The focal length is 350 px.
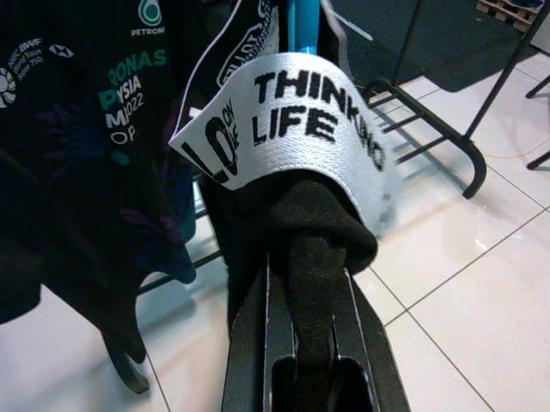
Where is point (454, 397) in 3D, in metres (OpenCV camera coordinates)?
(0.377, 0.416, 0.747)

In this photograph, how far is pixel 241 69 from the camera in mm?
102

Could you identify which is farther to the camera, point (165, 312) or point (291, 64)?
point (165, 312)

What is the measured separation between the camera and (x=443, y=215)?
103.3cm

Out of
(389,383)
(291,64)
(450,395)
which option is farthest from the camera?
(450,395)

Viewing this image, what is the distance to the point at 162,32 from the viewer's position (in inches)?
15.14

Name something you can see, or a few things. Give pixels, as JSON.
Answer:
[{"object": "white lettered collar band", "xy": [284, 130]}]

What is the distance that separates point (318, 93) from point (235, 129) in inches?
1.03

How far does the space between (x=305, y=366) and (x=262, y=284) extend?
0.021m

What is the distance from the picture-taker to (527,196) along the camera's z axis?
108.1 cm

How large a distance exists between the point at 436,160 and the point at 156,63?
1015mm

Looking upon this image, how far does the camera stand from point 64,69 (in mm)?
306

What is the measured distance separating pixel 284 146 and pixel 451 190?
3.731 feet

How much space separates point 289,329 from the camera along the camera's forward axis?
0.070 m

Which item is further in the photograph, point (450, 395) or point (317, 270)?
point (450, 395)

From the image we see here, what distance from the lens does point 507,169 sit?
3.767ft

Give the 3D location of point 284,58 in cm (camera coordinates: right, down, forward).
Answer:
(0.2, -4.0, 9.6)

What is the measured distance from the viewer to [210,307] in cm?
85.5
